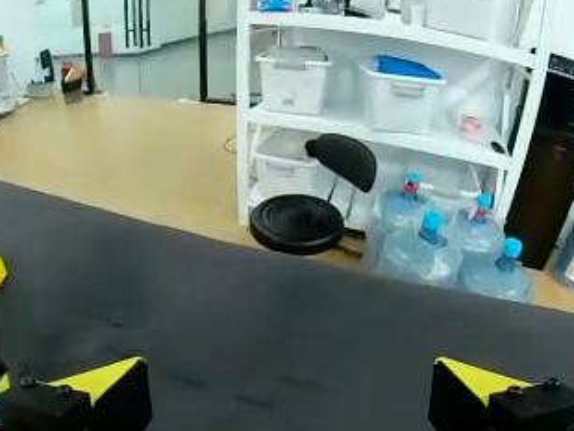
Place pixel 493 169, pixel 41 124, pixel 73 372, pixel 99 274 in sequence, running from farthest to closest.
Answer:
pixel 41 124 > pixel 493 169 > pixel 99 274 > pixel 73 372

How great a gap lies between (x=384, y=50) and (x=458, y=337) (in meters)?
1.570

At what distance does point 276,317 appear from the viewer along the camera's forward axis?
1.344 feet

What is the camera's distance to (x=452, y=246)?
1.152 meters

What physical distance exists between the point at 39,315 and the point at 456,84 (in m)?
1.791

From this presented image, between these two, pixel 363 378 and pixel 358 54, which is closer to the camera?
pixel 363 378

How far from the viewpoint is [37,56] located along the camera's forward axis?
3.730m

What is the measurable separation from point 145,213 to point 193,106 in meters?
1.833

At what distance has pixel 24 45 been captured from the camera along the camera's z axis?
12.016ft

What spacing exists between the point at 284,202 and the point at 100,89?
3.480m

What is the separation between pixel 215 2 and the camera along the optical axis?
3.040 meters

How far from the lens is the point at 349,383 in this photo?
13.35 inches

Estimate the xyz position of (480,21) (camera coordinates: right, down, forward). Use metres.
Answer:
(0.660, -0.682, 1.115)

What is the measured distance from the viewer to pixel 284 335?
1.272 feet

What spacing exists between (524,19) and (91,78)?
4.031 meters

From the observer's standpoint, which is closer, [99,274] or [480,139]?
[99,274]

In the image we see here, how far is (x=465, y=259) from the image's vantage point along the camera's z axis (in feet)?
3.765

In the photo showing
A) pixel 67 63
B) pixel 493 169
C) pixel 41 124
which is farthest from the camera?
pixel 67 63

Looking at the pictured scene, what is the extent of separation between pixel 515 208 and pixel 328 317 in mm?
1429

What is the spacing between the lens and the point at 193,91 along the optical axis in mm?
3574

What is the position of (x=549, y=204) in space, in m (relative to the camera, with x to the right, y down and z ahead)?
(1.132, -0.056, 1.424)

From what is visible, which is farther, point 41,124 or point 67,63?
point 67,63

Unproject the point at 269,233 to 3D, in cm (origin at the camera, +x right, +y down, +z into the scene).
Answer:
(-5.6, 5.8, 123.6)
